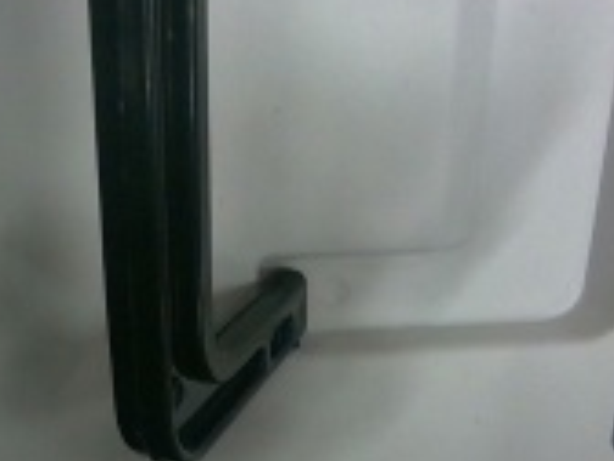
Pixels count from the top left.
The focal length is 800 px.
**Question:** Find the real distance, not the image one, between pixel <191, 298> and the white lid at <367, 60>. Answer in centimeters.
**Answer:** Approx. 5.5 cm.

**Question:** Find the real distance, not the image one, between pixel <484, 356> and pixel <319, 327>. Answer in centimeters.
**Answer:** Approx. 2.8 cm.

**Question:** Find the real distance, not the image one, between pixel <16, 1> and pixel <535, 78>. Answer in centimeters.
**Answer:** Approx. 7.7 cm.

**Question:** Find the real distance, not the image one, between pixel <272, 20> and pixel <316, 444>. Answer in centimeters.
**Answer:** Approx. 6.9 cm.

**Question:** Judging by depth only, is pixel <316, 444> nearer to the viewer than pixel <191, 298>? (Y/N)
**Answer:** N.

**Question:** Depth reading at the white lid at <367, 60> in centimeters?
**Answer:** Approx. 12.1 cm.

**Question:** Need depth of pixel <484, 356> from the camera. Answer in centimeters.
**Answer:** Approx. 13.6 cm.

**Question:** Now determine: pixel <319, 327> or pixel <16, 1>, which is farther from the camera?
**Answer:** Pixel <319, 327>.

